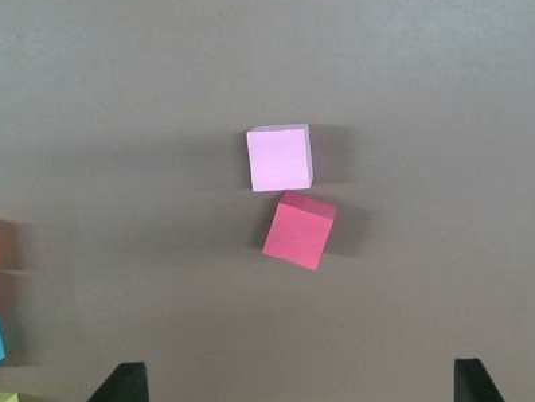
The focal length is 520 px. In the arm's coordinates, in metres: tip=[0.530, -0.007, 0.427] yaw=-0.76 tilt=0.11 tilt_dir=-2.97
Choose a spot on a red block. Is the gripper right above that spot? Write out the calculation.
Red block: at (297, 229)
Going straight down, the gripper lands at: (349, 153)
Offset right in the image ≈ -0.052 m
Offset up in the image ≈ -0.072 m
Image right, in the arm's axes = (cos(yaw), sin(yaw)) = (cos(-0.76), sin(-0.76)) = (0.725, -0.689)
Image up, in the arm's axes = (-sin(yaw), cos(yaw)) = (0.689, 0.725)
Move = offset right × image right + offset up × image up = -0.052 × (0.725, -0.689) + (-0.072) × (0.689, 0.725) = (-0.087, -0.016) m
New position = tip + move = (0.530, -0.007) + (-0.087, -0.016) = (0.443, -0.023) m
Length of the move = √((-0.087)² + (-0.016)²) = 0.088 m
Lined up (within 0.02 m)? 0.088 ≥ 0.02, so no
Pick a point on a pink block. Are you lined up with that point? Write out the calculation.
Pink block: at (277, 156)
Going straight down, the gripper lands at: (349, 153)
Offset right in the image ≈ -0.070 m
Offset up in the image ≈ 0.007 m
Image right, in the arm's axes = (cos(yaw), sin(yaw)) = (cos(-0.76), sin(-0.76)) = (0.725, -0.689)
Image up, in the arm's axes = (-sin(yaw), cos(yaw)) = (0.689, 0.725)
Move = offset right × image right + offset up × image up = -0.070 × (0.725, -0.689) + 0.007 × (0.689, 0.725) = (-0.046, 0.053) m
New position = tip + move = (0.530, -0.007) + (-0.046, 0.053) = (0.484, 0.046) m
Length of the move = √((-0.046)² + 0.053²) = 0.070 m
Lined up (within 0.02 m)? 0.070 ≥ 0.02, so no
